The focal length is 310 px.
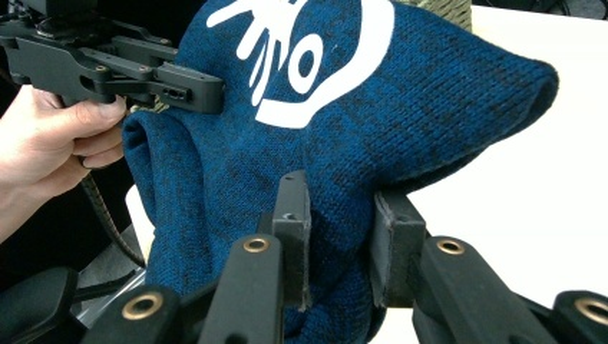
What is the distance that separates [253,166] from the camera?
0.121 metres

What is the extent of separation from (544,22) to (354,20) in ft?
1.393

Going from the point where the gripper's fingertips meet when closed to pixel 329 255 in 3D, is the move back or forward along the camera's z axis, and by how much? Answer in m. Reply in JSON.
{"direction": "back", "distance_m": 0.030}

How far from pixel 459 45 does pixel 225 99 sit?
14.6 centimetres

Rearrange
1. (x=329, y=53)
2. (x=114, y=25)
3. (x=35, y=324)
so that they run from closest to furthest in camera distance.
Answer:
(x=329, y=53)
(x=114, y=25)
(x=35, y=324)

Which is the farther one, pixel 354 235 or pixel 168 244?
pixel 168 244

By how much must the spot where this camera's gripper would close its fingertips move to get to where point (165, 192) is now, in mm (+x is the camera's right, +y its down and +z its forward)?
(-83, 5, 55)

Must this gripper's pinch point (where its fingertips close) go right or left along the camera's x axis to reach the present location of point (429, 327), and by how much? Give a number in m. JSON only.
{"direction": "right", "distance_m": 0.018}

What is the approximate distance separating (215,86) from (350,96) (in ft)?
0.405

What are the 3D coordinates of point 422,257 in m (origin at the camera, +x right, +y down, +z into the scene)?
(0.025, 0.018, 0.066)

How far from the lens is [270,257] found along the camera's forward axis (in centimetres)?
6.1

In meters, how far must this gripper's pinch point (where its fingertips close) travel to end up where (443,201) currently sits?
0.230

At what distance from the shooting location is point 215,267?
0.123 m

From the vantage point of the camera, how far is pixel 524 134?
12.08 inches

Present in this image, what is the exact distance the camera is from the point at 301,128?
0.099m

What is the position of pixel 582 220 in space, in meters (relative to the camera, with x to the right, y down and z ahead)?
(0.224, 0.039, 0.248)

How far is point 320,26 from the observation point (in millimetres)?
96

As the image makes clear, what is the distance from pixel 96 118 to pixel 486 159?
0.333 m

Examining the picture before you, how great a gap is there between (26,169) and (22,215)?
0.195 ft

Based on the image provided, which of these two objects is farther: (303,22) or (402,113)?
(303,22)

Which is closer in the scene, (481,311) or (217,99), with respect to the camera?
(481,311)

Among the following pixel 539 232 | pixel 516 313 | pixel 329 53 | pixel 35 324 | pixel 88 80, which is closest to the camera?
pixel 516 313

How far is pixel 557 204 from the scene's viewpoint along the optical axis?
0.261m

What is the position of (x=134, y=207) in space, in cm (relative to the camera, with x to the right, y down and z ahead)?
(-28.1, 5.9, 51.5)

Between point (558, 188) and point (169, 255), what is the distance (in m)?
0.310

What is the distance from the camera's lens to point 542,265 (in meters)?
0.241

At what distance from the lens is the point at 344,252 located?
8.2 cm
